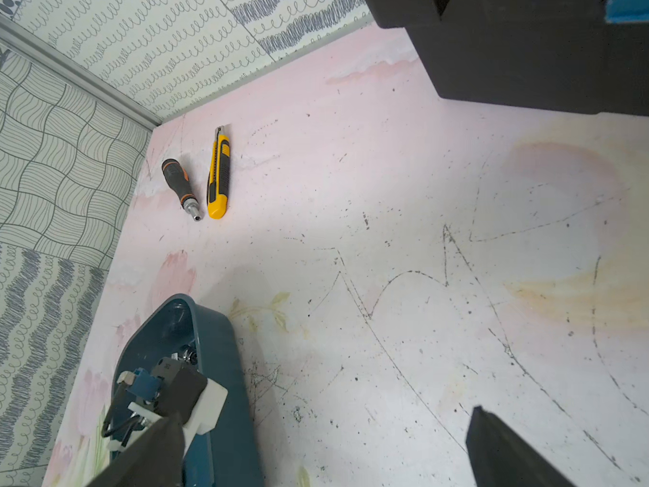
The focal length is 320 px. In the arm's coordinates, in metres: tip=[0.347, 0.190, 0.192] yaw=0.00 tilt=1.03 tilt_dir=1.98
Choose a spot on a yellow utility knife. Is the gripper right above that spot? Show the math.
Yellow utility knife: at (218, 178)
Going straight down, the gripper lands at: (463, 423)
Error right in the image ~ -0.288 m
Error up in the image ~ 0.302 m
Image right, in the arm's axes = (cos(yaw), sin(yaw)) = (cos(0.00), sin(0.00)) = (1.000, 0.000)
Image up, in the arm's axes = (-sin(yaw), cos(yaw)) = (0.000, 1.000)
Move = error right * image right + error up * image up = -0.288 * (1.000, 0.000) + 0.302 * (0.000, 1.000) = (-0.288, 0.302) m
Goal = tip + move = (0.347, 0.190) + (-0.288, 0.302) = (0.059, 0.492) m
Distance to move = sqrt((-0.288)**2 + 0.302**2) = 0.417 m
Lined up (within 0.02 m)? 0.417 >= 0.02, so no
